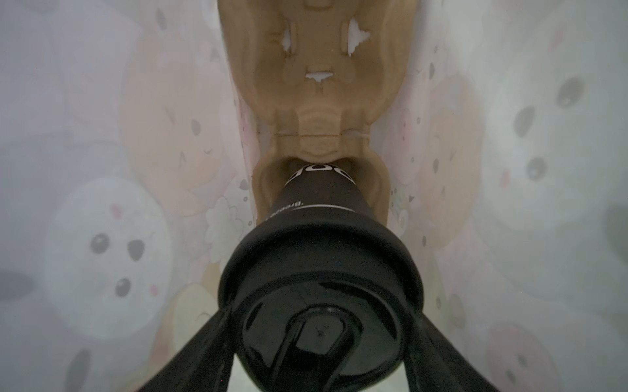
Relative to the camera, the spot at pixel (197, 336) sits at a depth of 2.8 inches.
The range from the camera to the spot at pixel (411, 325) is 3.2 inches.
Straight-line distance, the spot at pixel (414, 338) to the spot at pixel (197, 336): 3.0 inches.
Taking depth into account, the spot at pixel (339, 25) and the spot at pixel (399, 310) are 6.2 inches apart.
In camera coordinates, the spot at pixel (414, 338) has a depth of 3.1 inches.
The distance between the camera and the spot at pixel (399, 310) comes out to 2.8 inches.
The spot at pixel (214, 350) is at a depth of 2.9 inches.
